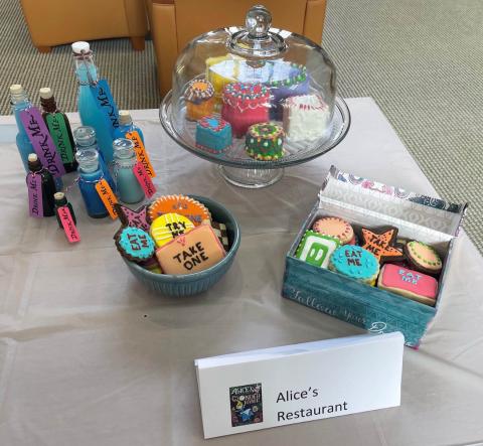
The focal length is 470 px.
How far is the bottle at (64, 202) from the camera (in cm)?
85.7
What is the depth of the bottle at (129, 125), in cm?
95.6
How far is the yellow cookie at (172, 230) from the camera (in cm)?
77.4
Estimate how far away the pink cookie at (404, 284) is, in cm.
70.9
